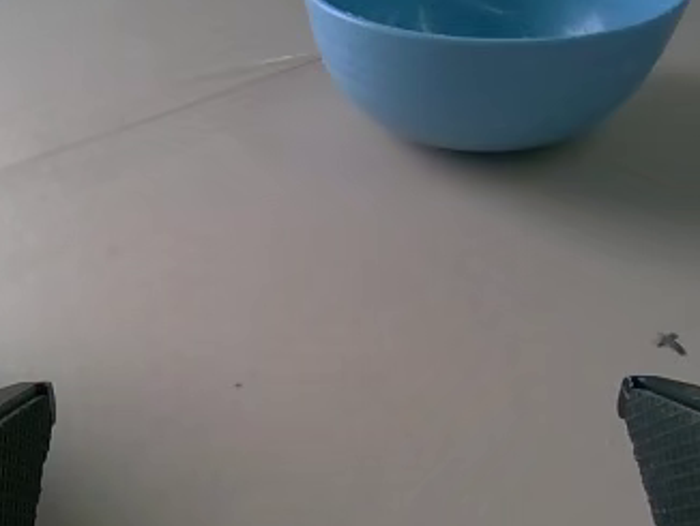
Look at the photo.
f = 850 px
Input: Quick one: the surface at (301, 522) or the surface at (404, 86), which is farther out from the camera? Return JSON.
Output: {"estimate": "surface at (404, 86)"}
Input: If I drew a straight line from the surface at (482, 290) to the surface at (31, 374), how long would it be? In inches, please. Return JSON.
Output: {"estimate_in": 5.5}
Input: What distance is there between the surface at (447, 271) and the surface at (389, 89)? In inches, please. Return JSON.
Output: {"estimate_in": 3.0}
